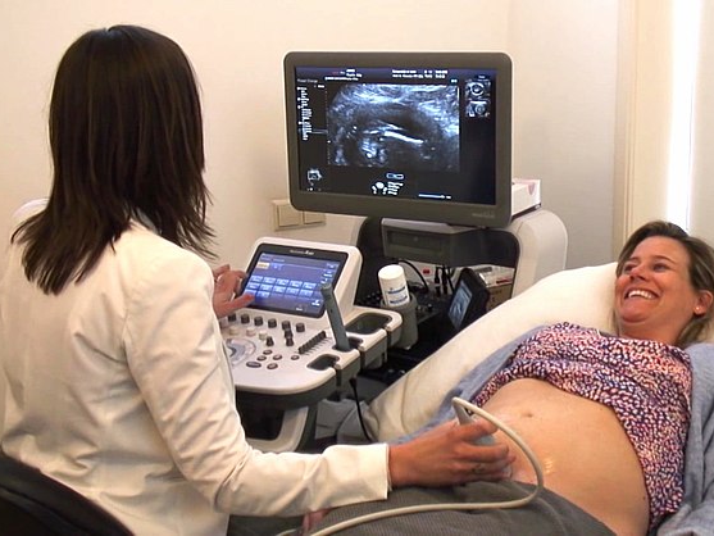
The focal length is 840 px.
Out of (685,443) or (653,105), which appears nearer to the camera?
(685,443)

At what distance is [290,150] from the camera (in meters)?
2.06

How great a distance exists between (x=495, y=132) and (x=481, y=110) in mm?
58

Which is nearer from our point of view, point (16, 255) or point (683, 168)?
point (16, 255)

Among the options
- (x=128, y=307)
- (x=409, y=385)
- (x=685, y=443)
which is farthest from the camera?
(x=409, y=385)

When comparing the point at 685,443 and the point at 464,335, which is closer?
the point at 685,443

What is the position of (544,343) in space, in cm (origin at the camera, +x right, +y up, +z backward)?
(38, -15, -171)

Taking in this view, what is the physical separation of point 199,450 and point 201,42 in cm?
136

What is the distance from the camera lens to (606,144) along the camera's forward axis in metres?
2.47

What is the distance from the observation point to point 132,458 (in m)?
1.11

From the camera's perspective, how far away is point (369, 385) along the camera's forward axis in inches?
79.7

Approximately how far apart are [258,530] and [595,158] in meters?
1.61

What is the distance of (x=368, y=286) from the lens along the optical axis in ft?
6.86

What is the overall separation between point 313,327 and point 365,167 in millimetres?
456

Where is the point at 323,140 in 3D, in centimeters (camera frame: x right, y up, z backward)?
(-8, 31, -202)

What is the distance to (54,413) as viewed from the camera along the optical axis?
110 centimetres

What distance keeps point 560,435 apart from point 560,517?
24 cm

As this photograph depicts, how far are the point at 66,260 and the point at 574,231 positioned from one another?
186 cm

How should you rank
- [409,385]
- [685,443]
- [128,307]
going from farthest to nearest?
[409,385], [685,443], [128,307]

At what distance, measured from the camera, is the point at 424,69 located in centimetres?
186

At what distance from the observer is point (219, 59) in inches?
85.5

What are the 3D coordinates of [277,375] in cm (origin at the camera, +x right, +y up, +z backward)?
(-14, -19, -153)

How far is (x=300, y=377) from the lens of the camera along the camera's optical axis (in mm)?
1514
